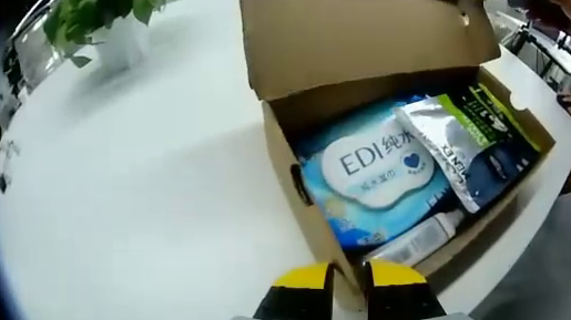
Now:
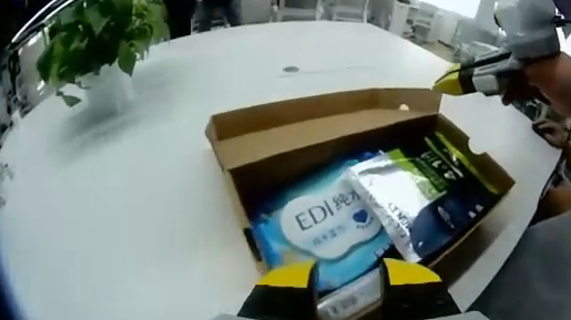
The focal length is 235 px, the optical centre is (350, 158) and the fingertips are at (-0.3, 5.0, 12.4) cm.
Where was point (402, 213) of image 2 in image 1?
[457, 158]
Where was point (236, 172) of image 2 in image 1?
[277, 105]
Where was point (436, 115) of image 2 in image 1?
[478, 67]
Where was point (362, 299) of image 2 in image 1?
[415, 253]
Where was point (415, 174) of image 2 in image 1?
[465, 121]
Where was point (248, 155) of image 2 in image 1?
[292, 85]
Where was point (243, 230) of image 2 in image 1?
[288, 170]
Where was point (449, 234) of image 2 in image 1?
[502, 185]
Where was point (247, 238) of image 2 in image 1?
[294, 178]
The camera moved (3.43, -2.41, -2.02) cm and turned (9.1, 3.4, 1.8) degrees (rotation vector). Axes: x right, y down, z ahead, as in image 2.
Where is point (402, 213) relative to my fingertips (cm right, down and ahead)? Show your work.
Match in image 1: (457, 158)
Lens distortion: too large to triangulate
Estimated depth ~ 21.5 cm
Right of the camera ~ 5.0 cm
Down from the camera ~ 5.2 cm
From the fingertips = (right, down, depth) - fingertips = (5.0, 5.2, 21.5) - (-0.3, 5.0, 12.4) = (5.3, 0.2, 9.1) cm
If I closed now, would that point be between the fingertips? no
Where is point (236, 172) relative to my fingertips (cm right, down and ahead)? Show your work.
Match in image 1: (277, 105)
Lens distortion: too large to triangulate
Estimated depth ~ 19.3 cm
Right of the camera ~ -10.2 cm
Down from the camera ~ 1.2 cm
From the fingertips = (right, down, depth) - fingertips = (-10.2, 1.2, 19.3) - (-0.3, 5.0, 12.4) = (-9.9, -3.8, 6.9) cm
If I closed now, would that point be between the fingertips? no
